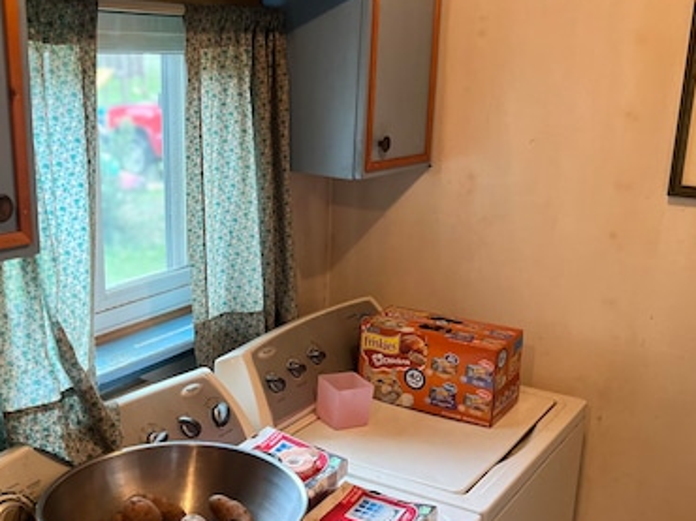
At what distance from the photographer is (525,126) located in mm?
2107

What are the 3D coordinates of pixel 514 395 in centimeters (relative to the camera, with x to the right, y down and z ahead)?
(37, 30, 204)

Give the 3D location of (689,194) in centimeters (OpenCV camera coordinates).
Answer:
(72, -14, 195)

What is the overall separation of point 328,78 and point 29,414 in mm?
935

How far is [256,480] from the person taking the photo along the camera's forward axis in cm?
147

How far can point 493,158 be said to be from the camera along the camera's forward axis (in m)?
2.15

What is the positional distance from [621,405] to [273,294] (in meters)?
0.85

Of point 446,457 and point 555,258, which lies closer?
point 446,457

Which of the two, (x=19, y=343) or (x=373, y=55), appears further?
(x=373, y=55)

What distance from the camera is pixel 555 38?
205cm

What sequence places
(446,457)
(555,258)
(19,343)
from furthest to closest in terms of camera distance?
1. (555,258)
2. (446,457)
3. (19,343)

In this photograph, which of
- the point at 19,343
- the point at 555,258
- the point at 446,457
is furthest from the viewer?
the point at 555,258

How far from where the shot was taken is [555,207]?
6.90 ft

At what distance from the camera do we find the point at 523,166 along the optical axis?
6.97 feet

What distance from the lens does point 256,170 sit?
1974 mm

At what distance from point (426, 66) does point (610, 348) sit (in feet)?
2.52

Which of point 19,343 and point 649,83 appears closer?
point 19,343

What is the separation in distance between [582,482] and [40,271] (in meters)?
1.38

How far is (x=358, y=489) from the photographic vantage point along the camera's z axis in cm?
159

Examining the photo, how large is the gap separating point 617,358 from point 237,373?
89 centimetres

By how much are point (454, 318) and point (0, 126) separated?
131cm

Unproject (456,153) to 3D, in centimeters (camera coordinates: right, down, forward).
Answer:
(26, -25, 220)

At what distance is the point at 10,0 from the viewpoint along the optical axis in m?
1.13
